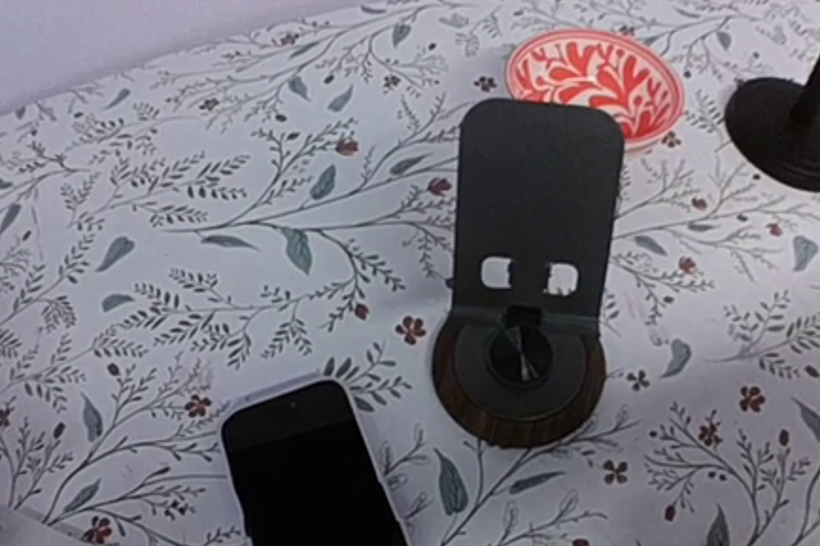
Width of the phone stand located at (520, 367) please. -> 66 mm.
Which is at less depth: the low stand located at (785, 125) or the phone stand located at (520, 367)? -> The phone stand.
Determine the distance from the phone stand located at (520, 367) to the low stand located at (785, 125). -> 287 mm.
